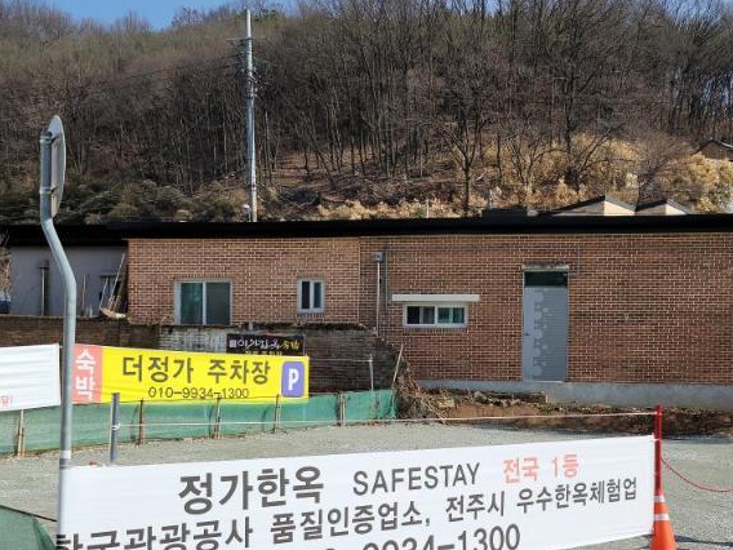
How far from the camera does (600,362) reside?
26496 millimetres

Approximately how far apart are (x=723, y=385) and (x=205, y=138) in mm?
59893

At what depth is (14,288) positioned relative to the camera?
32934 millimetres

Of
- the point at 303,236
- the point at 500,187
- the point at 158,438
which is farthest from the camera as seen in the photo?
the point at 500,187

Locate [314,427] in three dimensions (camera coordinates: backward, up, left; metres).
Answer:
(-21.01, -3.07, 1.05)

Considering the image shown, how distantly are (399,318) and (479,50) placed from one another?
48965 mm

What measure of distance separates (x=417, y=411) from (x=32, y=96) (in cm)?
6422

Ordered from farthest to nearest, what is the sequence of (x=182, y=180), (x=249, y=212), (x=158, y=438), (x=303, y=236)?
(x=182, y=180)
(x=249, y=212)
(x=303, y=236)
(x=158, y=438)

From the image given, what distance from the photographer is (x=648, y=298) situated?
26291 mm

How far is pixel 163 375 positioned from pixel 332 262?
890 cm

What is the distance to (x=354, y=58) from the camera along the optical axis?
253ft

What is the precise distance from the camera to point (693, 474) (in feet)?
52.5

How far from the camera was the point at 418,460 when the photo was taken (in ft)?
26.0

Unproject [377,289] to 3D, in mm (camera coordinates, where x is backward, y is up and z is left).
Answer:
(-28657, -417, -307)

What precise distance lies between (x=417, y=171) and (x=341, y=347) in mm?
43625

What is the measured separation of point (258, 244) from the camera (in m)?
29.8

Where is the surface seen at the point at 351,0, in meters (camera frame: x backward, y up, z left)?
(-79.82, 20.17, 1.04)

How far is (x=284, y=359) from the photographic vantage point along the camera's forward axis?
23.3 meters

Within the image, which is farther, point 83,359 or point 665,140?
point 665,140

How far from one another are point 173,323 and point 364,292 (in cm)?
529

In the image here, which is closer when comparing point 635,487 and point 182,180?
point 635,487

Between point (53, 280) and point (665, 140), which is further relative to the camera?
point (665, 140)

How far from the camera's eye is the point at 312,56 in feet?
254
